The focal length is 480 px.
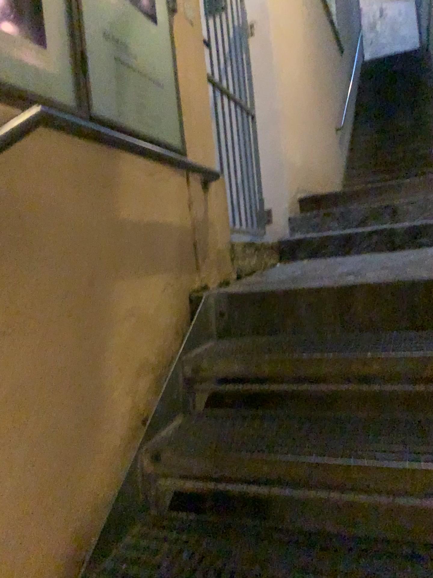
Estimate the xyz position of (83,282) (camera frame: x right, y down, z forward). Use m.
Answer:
(-0.34, 0.00, 1.24)

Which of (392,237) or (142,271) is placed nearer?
(142,271)

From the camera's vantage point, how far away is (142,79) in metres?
1.63

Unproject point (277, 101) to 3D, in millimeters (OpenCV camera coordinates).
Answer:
(473, -1382, 3680)

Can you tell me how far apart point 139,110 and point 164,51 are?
1.22 feet

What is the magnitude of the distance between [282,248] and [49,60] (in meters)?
2.11

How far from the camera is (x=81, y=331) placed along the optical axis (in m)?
1.21

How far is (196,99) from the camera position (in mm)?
2041

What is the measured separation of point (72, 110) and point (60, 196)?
10.1 inches

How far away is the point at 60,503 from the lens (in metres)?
1.07

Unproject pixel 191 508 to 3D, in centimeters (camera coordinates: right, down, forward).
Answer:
(-7, 70, 150)

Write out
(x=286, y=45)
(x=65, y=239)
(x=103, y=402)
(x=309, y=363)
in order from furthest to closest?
1. (x=286, y=45)
2. (x=309, y=363)
3. (x=103, y=402)
4. (x=65, y=239)

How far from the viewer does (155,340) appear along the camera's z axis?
1591mm

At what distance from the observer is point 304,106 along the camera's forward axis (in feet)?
14.7

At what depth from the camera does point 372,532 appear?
1.06 m

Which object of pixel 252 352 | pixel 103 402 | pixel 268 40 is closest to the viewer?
pixel 103 402

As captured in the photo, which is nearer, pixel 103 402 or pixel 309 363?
pixel 103 402

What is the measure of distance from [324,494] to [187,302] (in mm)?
953

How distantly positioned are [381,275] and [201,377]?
110 centimetres

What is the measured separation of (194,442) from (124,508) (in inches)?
9.6

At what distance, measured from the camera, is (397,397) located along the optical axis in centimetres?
128

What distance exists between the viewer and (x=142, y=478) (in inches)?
48.6

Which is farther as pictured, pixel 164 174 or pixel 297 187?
pixel 297 187
